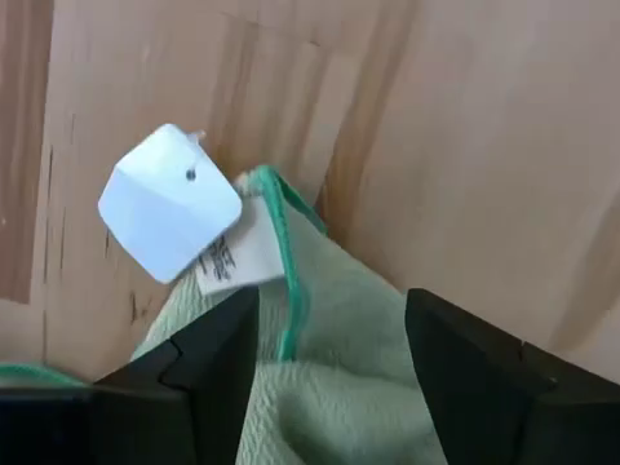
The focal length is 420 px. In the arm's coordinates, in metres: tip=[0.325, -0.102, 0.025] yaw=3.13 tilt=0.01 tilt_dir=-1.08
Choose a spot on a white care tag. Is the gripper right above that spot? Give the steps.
White care tag: at (240, 262)
Where the gripper would land: (336, 277)
Error right in the picture ≈ -0.028 m
Error up in the picture ≈ 0.008 m
Picture right, in the arm's axes = (cos(yaw), sin(yaw)) = (cos(3.13), sin(3.13)) = (-1.000, 0.012)
Picture up, in the arm's axes = (-sin(yaw), cos(yaw)) = (-0.012, -1.000)
Move = error right × picture right + error up × picture up = -0.028 × (-1.000, 0.012) + 0.008 × (-0.012, -1.000) = (0.028, -0.008) m
Target = tip + move = (0.325, -0.102) + (0.028, -0.008) = (0.353, -0.110) m
Distance to move = √(0.028² + (-0.008)²) = 0.029 m
Lined up (within 0.02 m)? 0.029 ≥ 0.02, so no
